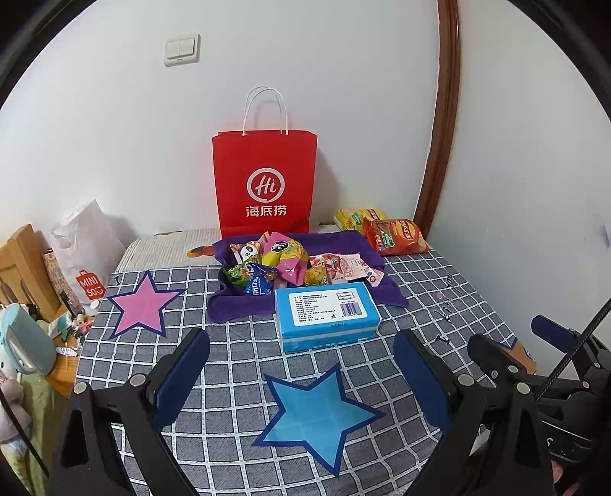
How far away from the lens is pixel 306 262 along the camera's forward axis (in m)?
0.48

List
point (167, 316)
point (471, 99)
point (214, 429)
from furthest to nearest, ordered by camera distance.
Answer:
point (471, 99), point (167, 316), point (214, 429)

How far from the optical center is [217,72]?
15.66 inches

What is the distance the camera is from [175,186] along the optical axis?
547 mm

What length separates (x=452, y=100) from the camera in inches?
20.19

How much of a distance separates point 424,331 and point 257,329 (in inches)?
12.13

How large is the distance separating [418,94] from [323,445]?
0.90 meters

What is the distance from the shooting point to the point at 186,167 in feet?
1.73

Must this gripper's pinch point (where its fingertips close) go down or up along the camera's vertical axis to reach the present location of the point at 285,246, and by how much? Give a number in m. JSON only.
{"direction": "up", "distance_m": 0.070}

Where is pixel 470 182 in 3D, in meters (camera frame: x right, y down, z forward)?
(0.541, -0.264, 0.574)

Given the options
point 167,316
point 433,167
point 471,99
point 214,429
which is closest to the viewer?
point 214,429

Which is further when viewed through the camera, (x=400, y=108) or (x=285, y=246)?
(x=400, y=108)

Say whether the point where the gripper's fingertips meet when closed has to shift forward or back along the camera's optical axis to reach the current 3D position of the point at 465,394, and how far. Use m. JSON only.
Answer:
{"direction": "back", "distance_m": 0.076}

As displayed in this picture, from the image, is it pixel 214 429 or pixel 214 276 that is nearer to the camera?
pixel 214 429

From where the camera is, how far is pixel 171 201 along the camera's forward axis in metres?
0.57

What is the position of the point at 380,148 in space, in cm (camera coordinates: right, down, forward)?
(24.3, -36.0, 63.3)

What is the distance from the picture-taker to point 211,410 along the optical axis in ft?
0.83

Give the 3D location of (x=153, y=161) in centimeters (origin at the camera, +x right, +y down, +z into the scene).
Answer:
(-38.8, -27.3, 48.5)

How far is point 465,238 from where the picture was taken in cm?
64.1

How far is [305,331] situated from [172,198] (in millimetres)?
517

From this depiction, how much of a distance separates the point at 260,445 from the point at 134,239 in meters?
0.66

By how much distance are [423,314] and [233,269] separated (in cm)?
38.3

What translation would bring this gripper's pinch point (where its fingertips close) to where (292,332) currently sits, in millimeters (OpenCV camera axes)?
(-12, 60, 190)

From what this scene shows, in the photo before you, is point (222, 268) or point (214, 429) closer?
point (214, 429)

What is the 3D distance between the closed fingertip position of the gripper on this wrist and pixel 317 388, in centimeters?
22.4

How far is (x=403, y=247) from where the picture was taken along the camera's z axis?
22.83 inches

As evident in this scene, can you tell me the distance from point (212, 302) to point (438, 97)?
899mm
